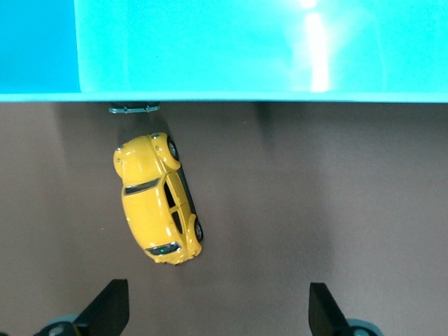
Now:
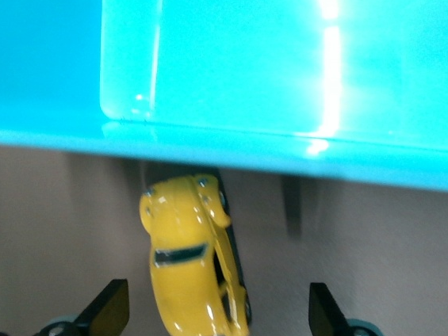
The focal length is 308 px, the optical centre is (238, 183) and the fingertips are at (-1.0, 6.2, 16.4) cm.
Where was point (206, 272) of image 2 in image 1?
[159, 196]
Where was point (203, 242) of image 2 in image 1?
[157, 177]
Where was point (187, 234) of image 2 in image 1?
[145, 172]
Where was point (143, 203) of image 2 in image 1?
[116, 155]
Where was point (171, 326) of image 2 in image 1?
[138, 237]
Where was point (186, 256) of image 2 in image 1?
[145, 187]
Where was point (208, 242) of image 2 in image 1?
[161, 177]
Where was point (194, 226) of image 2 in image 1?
[150, 167]
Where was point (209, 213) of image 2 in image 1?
[162, 158]
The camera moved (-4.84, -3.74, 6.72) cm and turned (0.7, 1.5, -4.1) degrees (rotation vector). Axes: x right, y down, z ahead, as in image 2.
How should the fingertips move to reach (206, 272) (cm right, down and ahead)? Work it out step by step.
In image 1: (159, 196)
Lens distortion: small
Without the rotation = (159, 196) rotated by (-0.7, -1.5, 4.1) degrees = (149, 194)
Shift in y = 194 − 272 = -78 px
Pixels from centre = 194 − 183 = 11 px
Depth = (focal length × move down − pixels from centre × move ahead) / shift = (308 × (-3.74) − 11 × 6.72) / (-78) = (-1151.92 − 73.92) / (-78) = -1225.84 / (-78) = 15.7 cm
Right of the camera = (x − centre x) × depth / focal length = (206 − 238) × 15.7 / 308 = -1.6 cm
Down from the camera = (y − centre y) × depth / focal length = (272 − 183) × 15.7 / 308 = 4.5 cm
Offset = (right, down, depth) − fingertips = (-1.6, 4.5, 15.7) − (-1.0, 6.2, 16.4) = (-0.6, -1.7, -0.7) cm
Is that point where the fingertips would close? maybe
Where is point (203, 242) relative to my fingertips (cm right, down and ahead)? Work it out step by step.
In image 1: (157, 177)
Lens distortion: small
Without the rotation = (157, 177) rotated by (-0.7, -1.5, 4.1) degrees = (149, 175)
Shift in y = 175 − 242 = -67 px
Pixels from centre = 175 − 183 = -8 px
Depth = (focal length × move down − pixels from centre × move ahead) / shift = (308 × (-3.74) − (-8) × 6.72) / (-67) = (-1151.92 − (-53.76)) / (-67) = -1098.16 / (-67) = 16.4 cm
Right of the camera = (x − centre x) × depth / focal length = (203 − 238) × 16.4 / 308 = -1.9 cm
Down from the camera = (y − centre y) × depth / focal length = (242 − 183) × 16.4 / 308 = 3.1 cm
Offset = (right, down, depth) − fingertips = (-1.9, 3.1, 16.4) − (-1.0, 6.2, 16.4) = (-0.9, -3.1, 0.0) cm
Is that point where the fingertips would close? no
